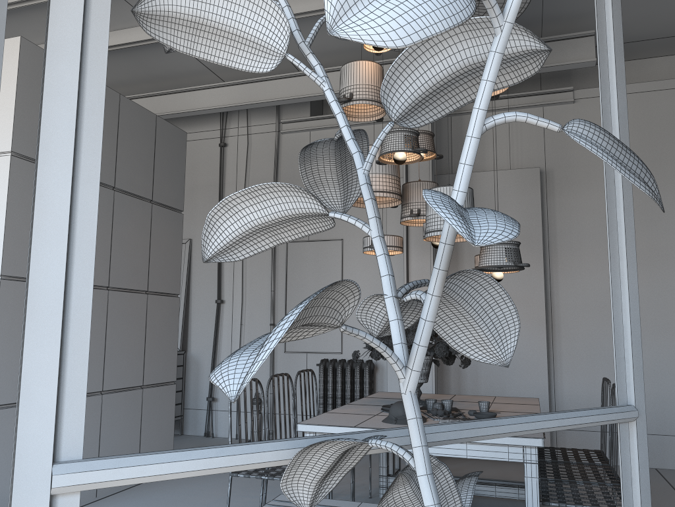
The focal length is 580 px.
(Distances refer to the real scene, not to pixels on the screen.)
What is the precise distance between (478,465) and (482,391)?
0.73 m

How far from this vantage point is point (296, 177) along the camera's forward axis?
7189 millimetres

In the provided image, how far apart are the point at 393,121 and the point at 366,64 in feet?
12.3

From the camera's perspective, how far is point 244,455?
0.53m

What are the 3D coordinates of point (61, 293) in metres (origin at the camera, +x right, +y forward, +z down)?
(-0.22, 0.47, 0.03)

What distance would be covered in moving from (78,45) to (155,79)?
23.8ft

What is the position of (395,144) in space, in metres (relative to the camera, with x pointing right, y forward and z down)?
(0.37, 3.75, -0.70)

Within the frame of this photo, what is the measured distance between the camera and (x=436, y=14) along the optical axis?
0.26 metres

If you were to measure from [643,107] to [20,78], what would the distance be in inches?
225

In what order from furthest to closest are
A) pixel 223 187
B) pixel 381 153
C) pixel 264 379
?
pixel 223 187 > pixel 264 379 > pixel 381 153

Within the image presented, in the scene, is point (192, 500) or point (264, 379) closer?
point (192, 500)

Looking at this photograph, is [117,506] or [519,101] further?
[519,101]

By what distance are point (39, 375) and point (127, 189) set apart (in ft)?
15.8

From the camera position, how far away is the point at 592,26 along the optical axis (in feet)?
19.2

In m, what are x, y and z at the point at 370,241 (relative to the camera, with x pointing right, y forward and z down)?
(0.26, 4.56, -0.09)

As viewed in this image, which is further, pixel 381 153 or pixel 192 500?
pixel 192 500

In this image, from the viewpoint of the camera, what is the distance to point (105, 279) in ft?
15.3

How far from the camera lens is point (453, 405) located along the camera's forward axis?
390 cm

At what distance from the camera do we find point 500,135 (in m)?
6.48

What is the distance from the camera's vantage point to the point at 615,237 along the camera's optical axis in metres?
0.89

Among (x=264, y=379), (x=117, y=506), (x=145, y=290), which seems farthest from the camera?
(x=264, y=379)

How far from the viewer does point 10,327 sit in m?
3.81

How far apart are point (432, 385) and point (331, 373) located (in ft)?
4.00
